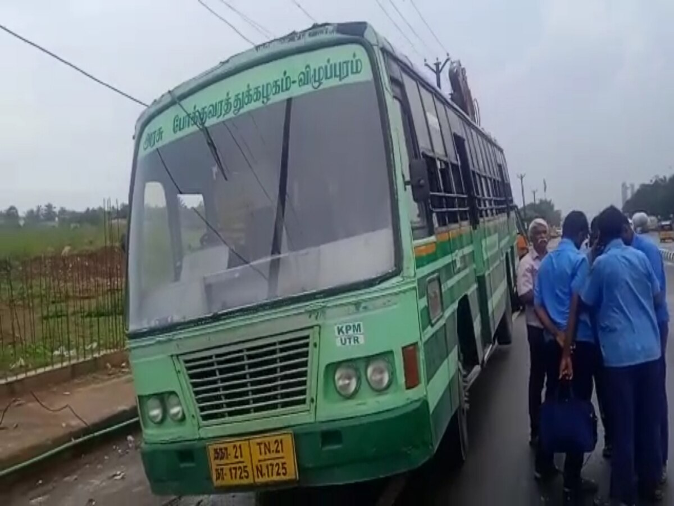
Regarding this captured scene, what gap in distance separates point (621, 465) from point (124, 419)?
6055mm

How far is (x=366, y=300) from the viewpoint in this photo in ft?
14.8

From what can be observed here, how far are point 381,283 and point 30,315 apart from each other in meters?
9.67

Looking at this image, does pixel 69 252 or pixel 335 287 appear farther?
pixel 69 252

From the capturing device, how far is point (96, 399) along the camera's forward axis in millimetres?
10148

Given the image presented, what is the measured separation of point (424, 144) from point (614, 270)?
1.59 meters

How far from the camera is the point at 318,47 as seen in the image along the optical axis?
5078mm

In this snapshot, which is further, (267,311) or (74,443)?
(74,443)

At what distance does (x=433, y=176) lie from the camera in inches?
242

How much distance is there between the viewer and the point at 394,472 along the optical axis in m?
4.54

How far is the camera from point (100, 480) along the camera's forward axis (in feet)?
24.9

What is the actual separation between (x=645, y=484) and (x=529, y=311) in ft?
5.39

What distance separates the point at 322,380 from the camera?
4523mm

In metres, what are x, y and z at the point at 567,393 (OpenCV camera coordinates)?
(1.54, 0.94, 5.63)

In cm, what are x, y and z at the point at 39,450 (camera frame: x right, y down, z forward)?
(-284, 188, 807)

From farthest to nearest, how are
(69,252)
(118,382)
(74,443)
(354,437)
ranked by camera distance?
(69,252), (118,382), (74,443), (354,437)

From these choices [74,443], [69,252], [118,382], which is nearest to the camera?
[74,443]

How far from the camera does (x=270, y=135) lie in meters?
5.11

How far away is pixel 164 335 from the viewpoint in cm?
493

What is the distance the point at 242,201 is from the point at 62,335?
9.27m

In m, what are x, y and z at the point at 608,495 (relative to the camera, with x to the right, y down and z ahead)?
(1.79, 1.59, 5.57)

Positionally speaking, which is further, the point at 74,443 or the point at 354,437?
the point at 74,443

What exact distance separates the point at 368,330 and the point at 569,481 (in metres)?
2.12
